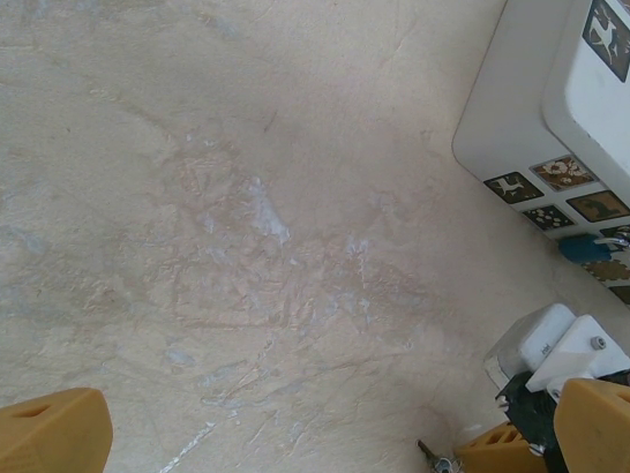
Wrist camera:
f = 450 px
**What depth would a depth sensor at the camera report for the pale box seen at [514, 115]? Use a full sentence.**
The range from the camera to the pale box seen at [514, 115] is 9.8 inches.

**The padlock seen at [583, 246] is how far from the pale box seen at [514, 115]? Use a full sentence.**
The distance from the pale box seen at [514, 115] to the padlock seen at [583, 246] is 4.6 inches.

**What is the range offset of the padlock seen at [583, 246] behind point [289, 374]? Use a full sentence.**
Behind point [289, 374], at a greater camera distance, sits the padlock seen at [583, 246], by 3.2 inches.

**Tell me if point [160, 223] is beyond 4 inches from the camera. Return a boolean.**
True

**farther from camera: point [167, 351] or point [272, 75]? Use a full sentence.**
Between point [167, 351] and point [272, 75], the object deeper in the scene is point [272, 75].

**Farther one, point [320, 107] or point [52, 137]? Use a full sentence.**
Of point [320, 107] and point [52, 137], the one farther from the camera is point [320, 107].

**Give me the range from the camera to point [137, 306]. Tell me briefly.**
The distance from the camera to point [137, 306] is 7.6 inches.

